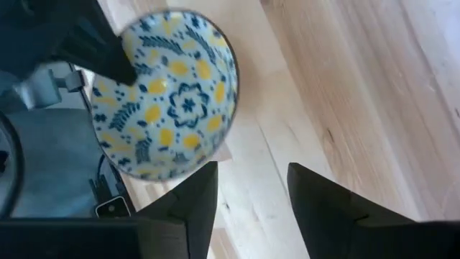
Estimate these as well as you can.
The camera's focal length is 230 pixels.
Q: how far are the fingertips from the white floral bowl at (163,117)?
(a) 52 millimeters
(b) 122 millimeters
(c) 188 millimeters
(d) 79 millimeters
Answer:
b
